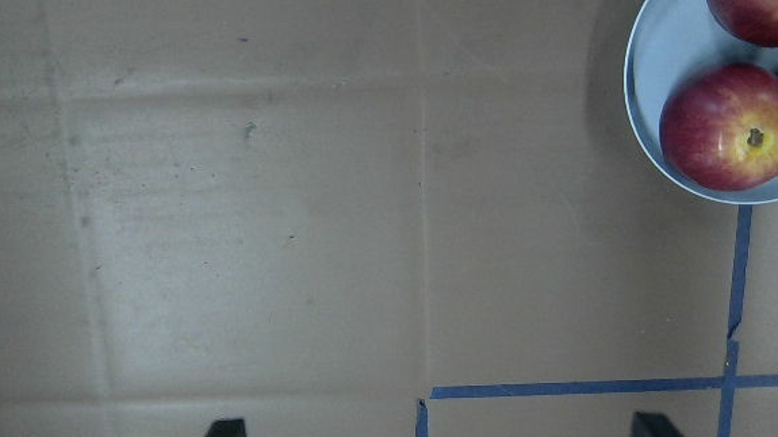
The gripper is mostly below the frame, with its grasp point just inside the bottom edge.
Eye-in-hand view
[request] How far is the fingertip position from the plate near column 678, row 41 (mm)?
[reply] Around 358 millimetres.
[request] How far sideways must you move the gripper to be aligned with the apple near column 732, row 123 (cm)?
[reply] 18.9 centimetres right.
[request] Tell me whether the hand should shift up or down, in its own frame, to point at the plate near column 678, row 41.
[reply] Up.
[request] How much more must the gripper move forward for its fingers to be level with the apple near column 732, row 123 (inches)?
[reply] Around 8.7 inches.
